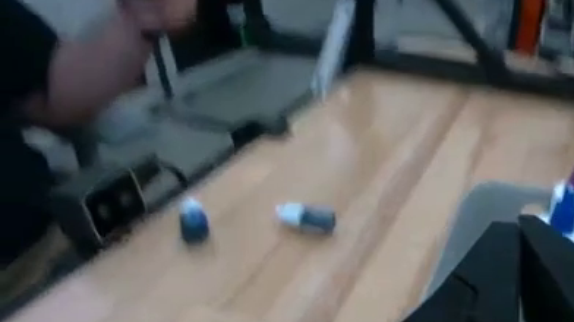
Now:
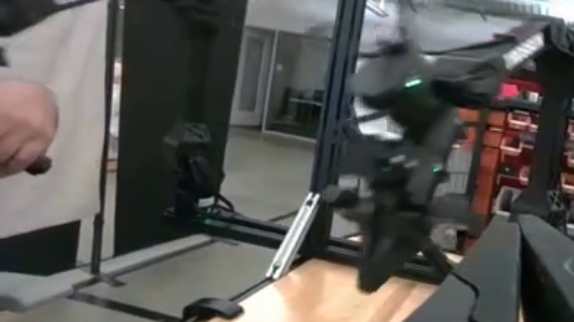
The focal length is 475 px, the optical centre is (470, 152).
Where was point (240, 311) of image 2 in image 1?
[289, 130]
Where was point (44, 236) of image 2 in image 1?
hidden
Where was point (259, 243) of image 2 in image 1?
[300, 57]
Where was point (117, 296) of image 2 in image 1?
[192, 112]
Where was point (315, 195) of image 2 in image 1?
out of view
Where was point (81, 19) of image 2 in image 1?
out of view
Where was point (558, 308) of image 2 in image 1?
on the gripper
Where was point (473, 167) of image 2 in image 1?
out of view
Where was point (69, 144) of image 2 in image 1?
out of view
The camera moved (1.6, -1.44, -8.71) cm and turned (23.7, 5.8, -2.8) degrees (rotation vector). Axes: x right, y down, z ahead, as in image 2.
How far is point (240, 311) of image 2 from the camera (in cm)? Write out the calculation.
Same point in image 1: (289, 130)
Lens distortion: small
With the camera's turn undone = (289, 130) rotated by (-23.7, -5.8, 2.8) degrees = (213, 327)
Shift in x = 213 - 240 = -27 px
Pixels from centre = 213 - 470 = -257 px
Depth = (focal length · move right - pixels from centre · move ahead) / shift = (475 · 1.6 - (-257) · (-8.71)) / (-27) = (760 - 2238.47) / (-27) = -1478.47 / (-27) = 54.8 cm
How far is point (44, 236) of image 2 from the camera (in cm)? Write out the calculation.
Same point in image 1: hidden, so can't triangulate
Estimated depth ≈ 209.6 cm
